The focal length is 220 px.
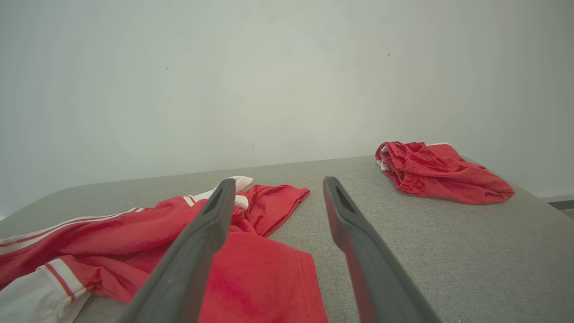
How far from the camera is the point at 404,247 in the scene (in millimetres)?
248

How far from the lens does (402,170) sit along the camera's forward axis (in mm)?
321

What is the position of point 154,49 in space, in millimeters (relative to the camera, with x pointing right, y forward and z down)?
(-349, 560, -335)

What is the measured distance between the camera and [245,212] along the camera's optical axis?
0.306 metres

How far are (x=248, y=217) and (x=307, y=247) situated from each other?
3.70 inches

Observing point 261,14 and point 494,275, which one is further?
point 261,14

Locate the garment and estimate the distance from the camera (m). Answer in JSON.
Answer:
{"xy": [251, 269], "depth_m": 0.210}

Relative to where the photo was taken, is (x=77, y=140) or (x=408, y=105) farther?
(x=77, y=140)

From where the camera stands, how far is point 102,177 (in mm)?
727

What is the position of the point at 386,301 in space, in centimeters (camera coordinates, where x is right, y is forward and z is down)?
(2.7, 5.9, 3.4)

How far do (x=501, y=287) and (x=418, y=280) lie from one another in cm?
7.5

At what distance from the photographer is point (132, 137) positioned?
2.171 ft

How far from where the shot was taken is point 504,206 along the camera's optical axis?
29.1 cm

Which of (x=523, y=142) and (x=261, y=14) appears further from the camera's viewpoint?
(x=523, y=142)

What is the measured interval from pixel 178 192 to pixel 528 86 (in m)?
0.901

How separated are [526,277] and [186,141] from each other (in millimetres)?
738

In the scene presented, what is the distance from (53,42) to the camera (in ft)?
1.842

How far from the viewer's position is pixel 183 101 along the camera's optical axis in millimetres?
611
